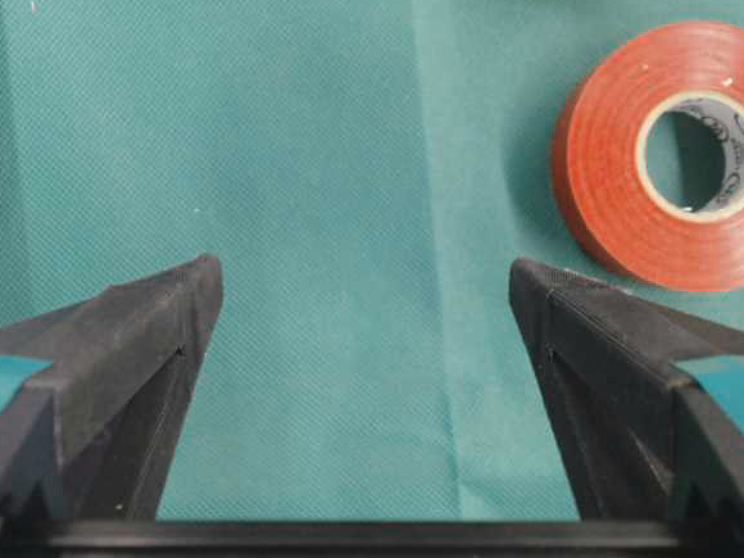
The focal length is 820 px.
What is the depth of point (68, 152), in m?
0.231
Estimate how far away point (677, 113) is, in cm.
24.2
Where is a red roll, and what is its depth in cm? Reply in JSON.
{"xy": [707, 71], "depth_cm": 22.3}
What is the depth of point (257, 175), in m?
0.235
